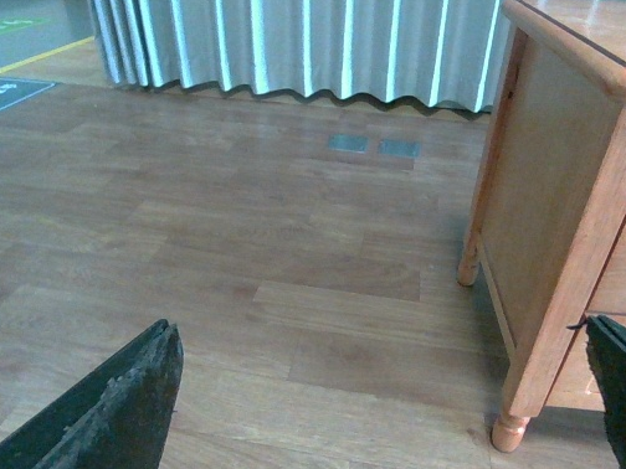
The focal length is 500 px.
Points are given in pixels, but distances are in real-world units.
<question>What's the distance between the point at (19, 134) and the point at (157, 22)?</question>
<answer>62.1 cm</answer>
<question>What's the distance between the point at (277, 39) and the floor at (180, 258)?</question>
<answer>105.5 cm</answer>
<question>What's the distance between the point at (523, 408) and the point at (485, 379)?</question>
<answer>17.3 cm</answer>
<question>What's the distance between the point at (4, 185) and the point at (294, 410)?</question>
<answer>98.1 cm</answer>
<question>Which is more close to camera, the point at (277, 39) or the floor at (180, 258)?</question>
<answer>the floor at (180, 258)</answer>
